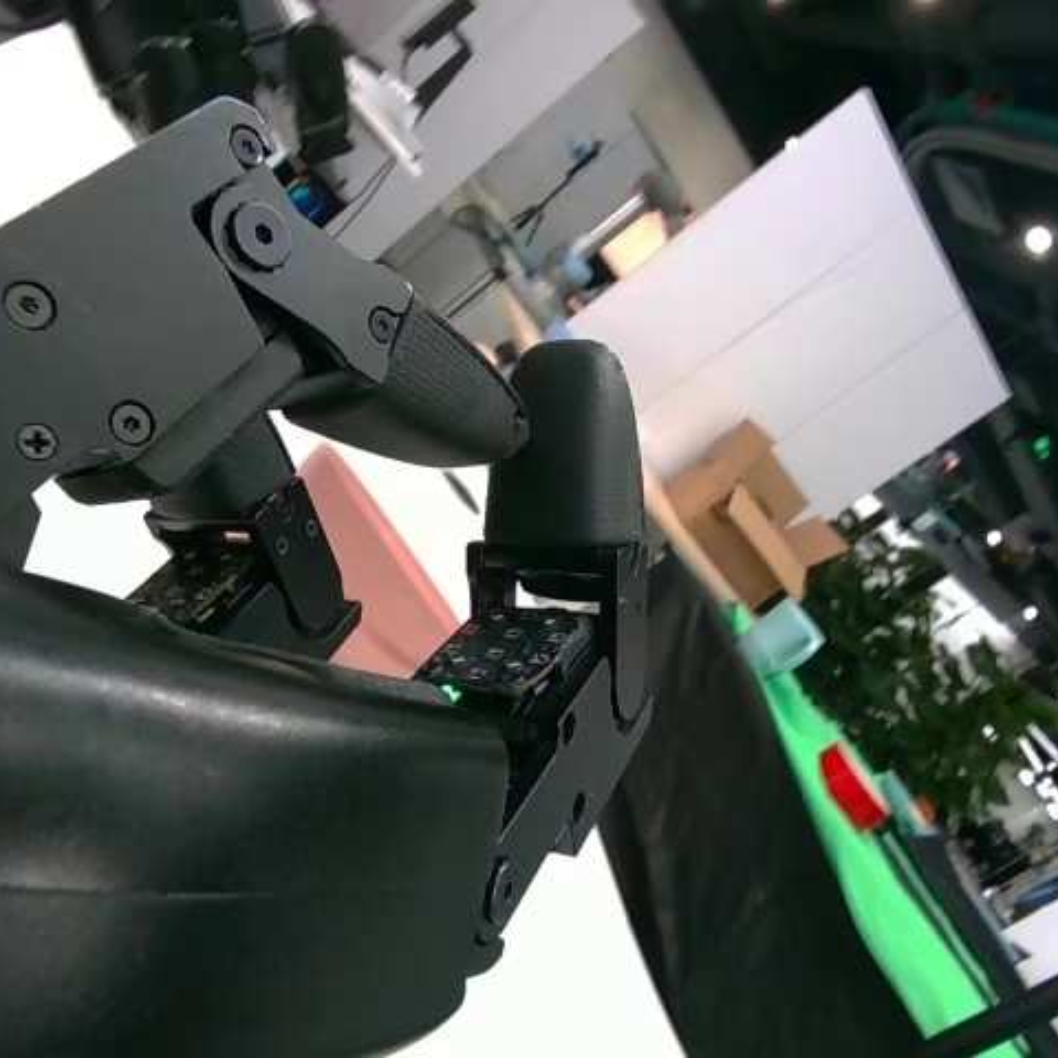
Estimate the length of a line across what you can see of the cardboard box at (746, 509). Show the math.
Physical size ≈ 47.9 cm
Endpoints: (706, 452), (803, 588)
Size in pixels = √((803 - 706)² + (588 - 452)²) = 167 px
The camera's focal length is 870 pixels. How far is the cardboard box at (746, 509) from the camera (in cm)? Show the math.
Depth = focal length × physical size / size in pixels = 870 × 47.9 / 167 = 249.5 cm
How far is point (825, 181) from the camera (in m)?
2.275
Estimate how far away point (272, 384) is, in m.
0.094
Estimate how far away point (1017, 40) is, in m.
3.426
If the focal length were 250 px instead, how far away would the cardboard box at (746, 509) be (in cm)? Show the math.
Depth = focal length × physical size / size in pixels = 250 × 47.9 / 167 = 71.7 cm
